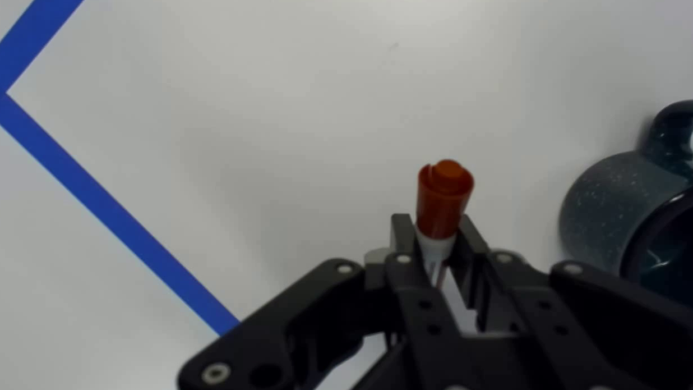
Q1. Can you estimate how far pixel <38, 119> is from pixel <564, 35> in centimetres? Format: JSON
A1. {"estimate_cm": 37.8}

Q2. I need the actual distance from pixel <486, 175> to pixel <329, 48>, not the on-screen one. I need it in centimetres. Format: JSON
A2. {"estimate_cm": 14.1}

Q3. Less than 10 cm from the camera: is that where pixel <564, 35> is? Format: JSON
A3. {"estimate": false}

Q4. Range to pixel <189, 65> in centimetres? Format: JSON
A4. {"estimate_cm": 29.1}

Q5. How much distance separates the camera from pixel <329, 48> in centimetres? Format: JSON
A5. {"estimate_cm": 27.9}

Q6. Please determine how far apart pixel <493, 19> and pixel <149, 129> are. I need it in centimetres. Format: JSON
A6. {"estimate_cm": 25.3}

